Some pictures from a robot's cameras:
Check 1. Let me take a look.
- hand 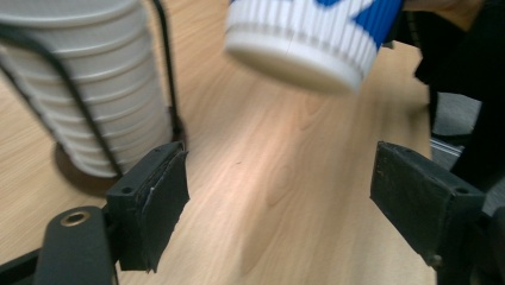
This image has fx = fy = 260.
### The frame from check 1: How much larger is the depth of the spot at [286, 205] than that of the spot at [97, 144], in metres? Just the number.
0.045

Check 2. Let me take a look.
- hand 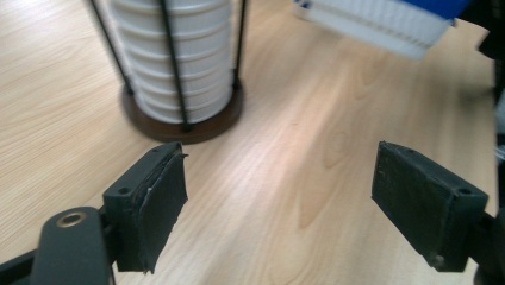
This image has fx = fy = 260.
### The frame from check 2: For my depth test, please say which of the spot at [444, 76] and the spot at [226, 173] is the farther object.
spot at [444, 76]

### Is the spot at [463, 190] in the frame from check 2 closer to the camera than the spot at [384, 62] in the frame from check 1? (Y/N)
Y.

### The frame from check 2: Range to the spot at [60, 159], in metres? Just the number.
0.188

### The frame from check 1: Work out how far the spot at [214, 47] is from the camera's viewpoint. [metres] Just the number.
0.361

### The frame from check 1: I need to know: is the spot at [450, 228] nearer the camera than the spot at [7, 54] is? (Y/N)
Y.

